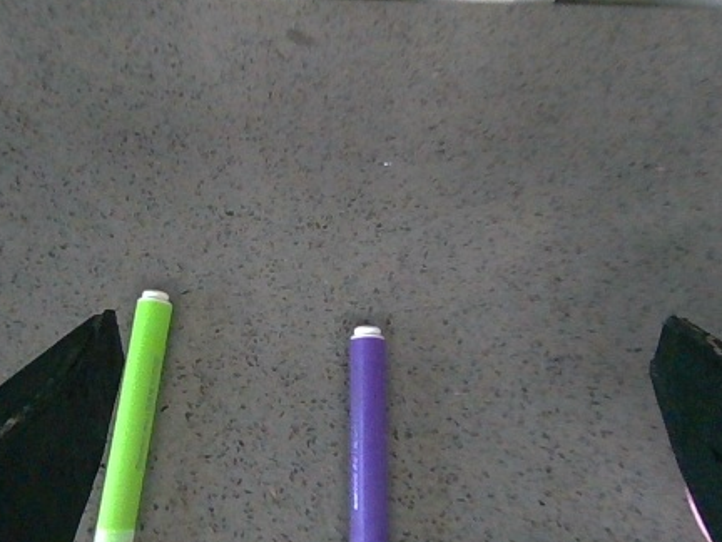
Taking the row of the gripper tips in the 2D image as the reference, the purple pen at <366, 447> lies below it.
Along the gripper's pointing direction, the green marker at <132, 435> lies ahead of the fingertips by 11.3 centimetres.
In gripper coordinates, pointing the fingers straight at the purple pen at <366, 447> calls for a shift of 1.1 centimetres to the right and 15.9 centimetres down.
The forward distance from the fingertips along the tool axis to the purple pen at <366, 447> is 11.3 centimetres.
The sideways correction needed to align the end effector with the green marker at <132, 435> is 8.7 centimetres to the left.
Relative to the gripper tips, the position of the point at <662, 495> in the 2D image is lower.
